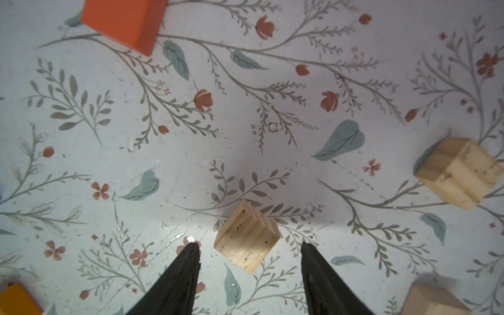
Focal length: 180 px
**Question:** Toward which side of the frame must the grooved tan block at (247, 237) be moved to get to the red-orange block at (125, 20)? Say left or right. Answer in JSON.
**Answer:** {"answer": "left"}

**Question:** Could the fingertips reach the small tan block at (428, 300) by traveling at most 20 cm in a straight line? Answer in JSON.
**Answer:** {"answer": true}

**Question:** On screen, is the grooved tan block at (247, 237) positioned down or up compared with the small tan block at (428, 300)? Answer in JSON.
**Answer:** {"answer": "up"}

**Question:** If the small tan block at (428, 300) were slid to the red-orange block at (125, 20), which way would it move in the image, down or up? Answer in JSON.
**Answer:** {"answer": "up"}

